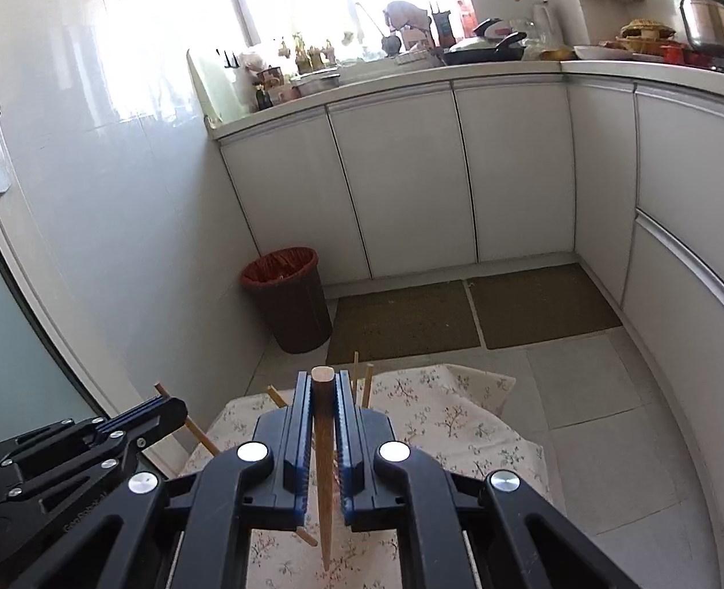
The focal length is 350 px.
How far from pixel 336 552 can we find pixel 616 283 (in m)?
1.029

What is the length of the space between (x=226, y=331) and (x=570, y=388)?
1.017 metres

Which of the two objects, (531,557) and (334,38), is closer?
(531,557)

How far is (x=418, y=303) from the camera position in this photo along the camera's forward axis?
1296 mm

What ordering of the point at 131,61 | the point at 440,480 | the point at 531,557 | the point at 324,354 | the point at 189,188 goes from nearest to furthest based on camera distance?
the point at 531,557 → the point at 440,480 → the point at 131,61 → the point at 189,188 → the point at 324,354

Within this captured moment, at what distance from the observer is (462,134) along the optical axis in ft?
3.333

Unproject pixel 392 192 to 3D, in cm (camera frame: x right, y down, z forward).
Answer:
(10.7, -33.9, 114.9)

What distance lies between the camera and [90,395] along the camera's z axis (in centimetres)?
40.8

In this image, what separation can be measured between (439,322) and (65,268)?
42.41 inches

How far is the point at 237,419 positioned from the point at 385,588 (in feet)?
1.433

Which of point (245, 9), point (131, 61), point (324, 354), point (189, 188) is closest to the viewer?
point (131, 61)

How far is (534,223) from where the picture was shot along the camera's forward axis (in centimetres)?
115.7

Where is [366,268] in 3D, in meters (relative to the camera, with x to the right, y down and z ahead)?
(0.019, -0.098, 1.327)

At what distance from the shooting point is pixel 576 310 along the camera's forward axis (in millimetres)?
1046

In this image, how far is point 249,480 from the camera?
0.067m

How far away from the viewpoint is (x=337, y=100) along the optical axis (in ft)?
3.240

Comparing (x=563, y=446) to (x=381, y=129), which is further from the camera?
(x=381, y=129)

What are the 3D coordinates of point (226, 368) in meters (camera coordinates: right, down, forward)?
(-0.405, 0.225, 0.994)

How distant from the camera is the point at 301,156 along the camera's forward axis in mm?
1098

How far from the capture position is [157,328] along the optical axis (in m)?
0.733

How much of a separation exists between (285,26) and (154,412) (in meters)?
1.821

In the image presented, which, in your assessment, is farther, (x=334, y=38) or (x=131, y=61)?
(x=334, y=38)

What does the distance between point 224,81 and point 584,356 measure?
62.05 inches
